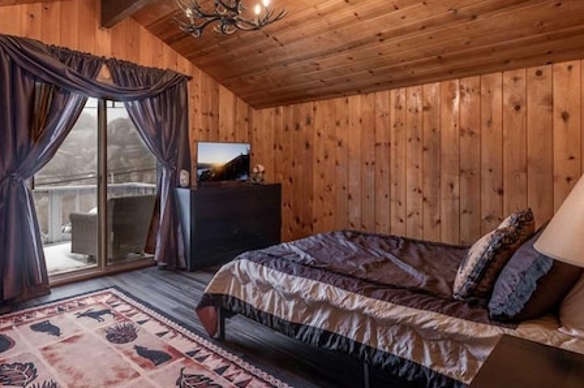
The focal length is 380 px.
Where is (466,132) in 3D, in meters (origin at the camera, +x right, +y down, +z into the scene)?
(1.63, -0.59, 3.78)

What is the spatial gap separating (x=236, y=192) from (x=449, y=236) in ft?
7.47

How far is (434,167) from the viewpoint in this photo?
3972 millimetres

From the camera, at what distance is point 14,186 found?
2978mm

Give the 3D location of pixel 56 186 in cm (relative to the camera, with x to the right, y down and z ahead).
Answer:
(-248, -8, 374)

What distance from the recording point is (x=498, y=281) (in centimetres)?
184

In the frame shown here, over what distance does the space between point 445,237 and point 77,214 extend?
152 inches

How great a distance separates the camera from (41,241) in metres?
3.22

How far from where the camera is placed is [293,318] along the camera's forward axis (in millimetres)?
2158

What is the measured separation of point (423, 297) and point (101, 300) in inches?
103

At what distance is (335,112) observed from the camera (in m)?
4.61

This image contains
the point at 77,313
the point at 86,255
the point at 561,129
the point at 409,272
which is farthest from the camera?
the point at 86,255

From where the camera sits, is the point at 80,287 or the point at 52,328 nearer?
the point at 52,328

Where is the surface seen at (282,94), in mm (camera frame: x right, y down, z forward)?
(-138, -1265, 4772)

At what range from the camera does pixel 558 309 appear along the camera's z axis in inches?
69.0

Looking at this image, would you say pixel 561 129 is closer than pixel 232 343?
No

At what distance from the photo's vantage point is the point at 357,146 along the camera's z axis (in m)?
4.44

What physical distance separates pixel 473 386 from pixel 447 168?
3096 millimetres

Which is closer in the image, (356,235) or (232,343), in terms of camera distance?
(232,343)

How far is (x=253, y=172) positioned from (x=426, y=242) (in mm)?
2575

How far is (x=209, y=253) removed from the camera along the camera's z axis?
13.6 ft

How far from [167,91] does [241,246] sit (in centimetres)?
199

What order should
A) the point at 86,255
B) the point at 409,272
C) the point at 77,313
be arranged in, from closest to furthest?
the point at 409,272 → the point at 77,313 → the point at 86,255
